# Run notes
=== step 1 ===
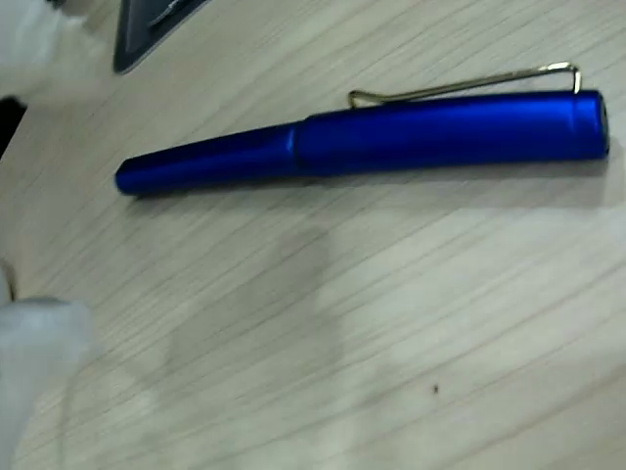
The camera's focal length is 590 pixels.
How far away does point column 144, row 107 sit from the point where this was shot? Depth: 0.188 meters.
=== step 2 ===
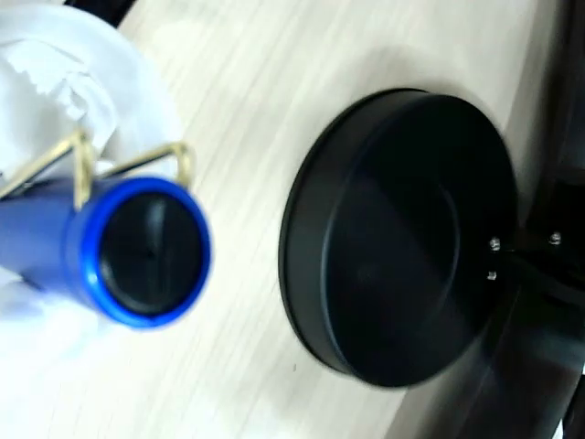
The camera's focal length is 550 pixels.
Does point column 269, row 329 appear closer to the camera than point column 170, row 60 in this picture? No
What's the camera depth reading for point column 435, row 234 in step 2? I'd say 0.290 meters.
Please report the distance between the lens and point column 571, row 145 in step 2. Close to 0.307 meters.
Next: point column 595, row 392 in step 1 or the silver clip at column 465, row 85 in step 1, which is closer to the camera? point column 595, row 392 in step 1
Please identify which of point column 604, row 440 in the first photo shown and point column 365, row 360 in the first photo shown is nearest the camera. The nearer one is point column 604, row 440 in the first photo shown.
